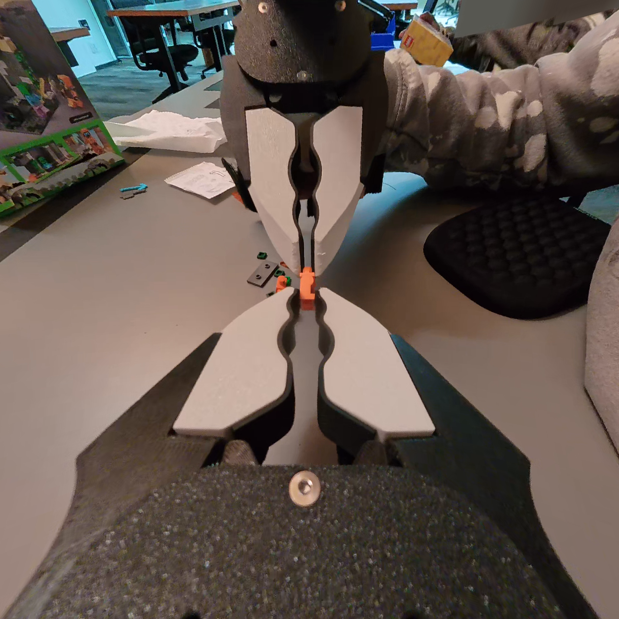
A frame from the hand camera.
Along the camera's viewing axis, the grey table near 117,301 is 0.23 meters out.
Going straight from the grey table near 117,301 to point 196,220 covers 0.13 meters.
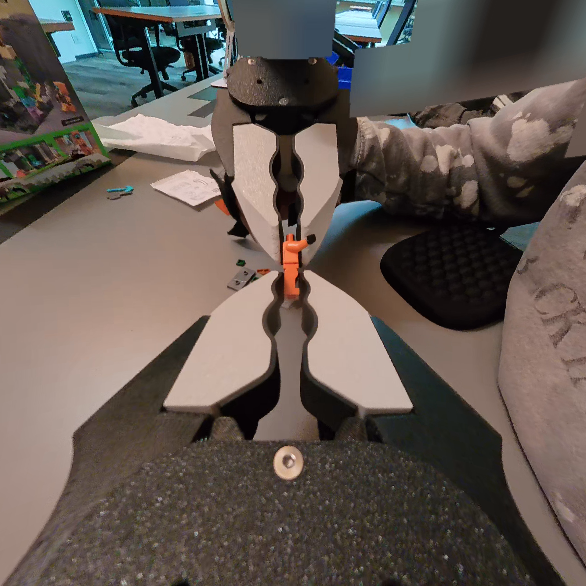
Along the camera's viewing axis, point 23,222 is 0.31 meters out.
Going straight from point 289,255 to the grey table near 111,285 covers 0.22 meters.
